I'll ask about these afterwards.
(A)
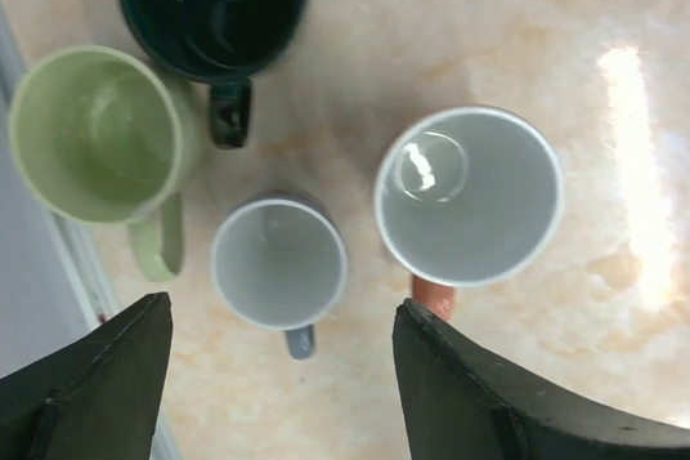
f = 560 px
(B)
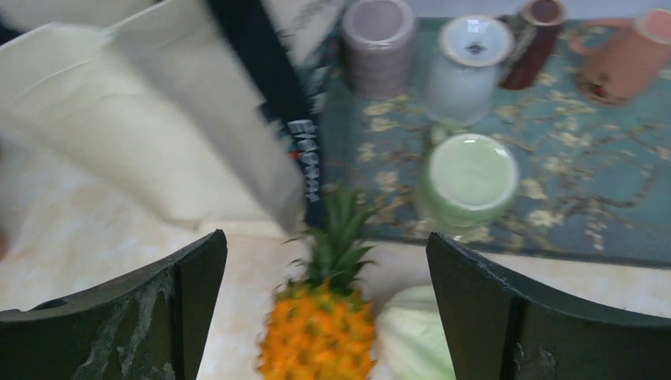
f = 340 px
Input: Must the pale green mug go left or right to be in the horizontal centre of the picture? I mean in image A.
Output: Right
